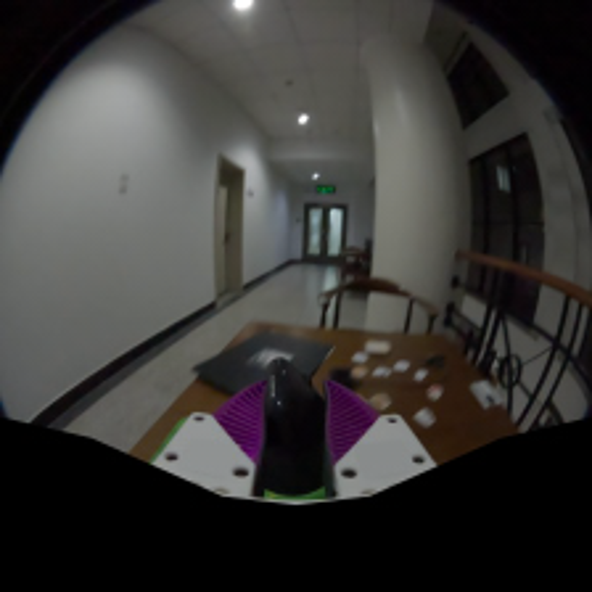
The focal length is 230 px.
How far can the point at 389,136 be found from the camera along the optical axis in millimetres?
1344

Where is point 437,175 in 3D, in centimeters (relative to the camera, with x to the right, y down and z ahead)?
(95.7, -81.1, 119.2)

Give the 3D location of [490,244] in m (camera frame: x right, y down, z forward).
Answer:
(4.443, -1.163, 3.756)

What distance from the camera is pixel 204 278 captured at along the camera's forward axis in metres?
2.731

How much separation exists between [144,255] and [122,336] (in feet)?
2.351

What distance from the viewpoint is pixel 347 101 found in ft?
7.820

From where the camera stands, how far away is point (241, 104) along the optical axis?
2524 mm

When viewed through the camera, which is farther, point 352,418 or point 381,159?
point 381,159

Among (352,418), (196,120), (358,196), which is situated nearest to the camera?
(352,418)

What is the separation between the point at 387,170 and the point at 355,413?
6.033 ft

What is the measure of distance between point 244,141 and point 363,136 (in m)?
2.290

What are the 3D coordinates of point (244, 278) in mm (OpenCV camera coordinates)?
(-916, -290, 4008)

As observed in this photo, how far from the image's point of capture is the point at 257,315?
2.865 m

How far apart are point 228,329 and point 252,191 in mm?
2560

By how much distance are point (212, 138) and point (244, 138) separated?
3.256 feet

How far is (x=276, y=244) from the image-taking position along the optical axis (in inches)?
224.07

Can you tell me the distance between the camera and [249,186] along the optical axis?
11.766 ft

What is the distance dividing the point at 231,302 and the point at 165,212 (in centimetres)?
180.0

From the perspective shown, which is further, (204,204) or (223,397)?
(204,204)

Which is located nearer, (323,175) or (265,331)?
(265,331)

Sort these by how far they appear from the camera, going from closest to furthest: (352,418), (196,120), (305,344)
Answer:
(352,418), (305,344), (196,120)

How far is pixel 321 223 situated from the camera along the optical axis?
22.244 ft

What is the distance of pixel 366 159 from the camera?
3.899 m
